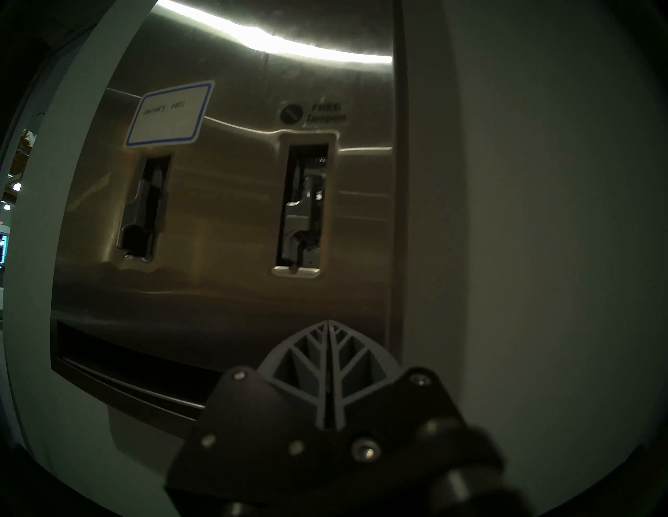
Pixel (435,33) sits 24.8 centimeters from the camera.
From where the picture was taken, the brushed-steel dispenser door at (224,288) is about 16.8 centimeters away.
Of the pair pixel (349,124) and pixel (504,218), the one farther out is pixel (504,218).
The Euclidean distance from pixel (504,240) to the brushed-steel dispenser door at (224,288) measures 23.1 centimeters.
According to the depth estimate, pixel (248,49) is 18.6 centimeters from the camera.
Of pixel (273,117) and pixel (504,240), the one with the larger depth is pixel (504,240).
